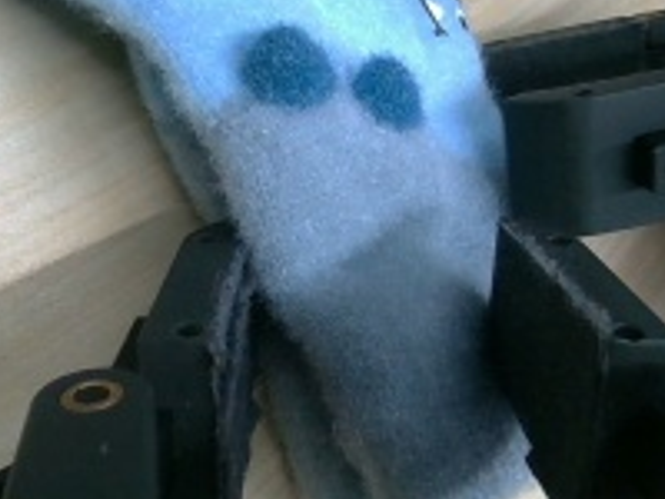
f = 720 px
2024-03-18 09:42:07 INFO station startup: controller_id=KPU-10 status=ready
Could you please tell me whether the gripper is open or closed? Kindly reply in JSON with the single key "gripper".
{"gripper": "open"}
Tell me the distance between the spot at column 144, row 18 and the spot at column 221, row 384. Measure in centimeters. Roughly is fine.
I'd say 4cm.
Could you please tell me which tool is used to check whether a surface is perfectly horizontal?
A spirit level
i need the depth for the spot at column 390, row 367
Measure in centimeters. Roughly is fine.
Close to 8cm.
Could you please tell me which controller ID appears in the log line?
The controller ID in the log line is KPU-10.
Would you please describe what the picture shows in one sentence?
A soft, fuzzy blue and grey piece of fabric with two dark teal spots lies between the black jaws of a gripper, above a pale wood-grained surface.
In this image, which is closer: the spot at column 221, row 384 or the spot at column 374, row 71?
the spot at column 221, row 384
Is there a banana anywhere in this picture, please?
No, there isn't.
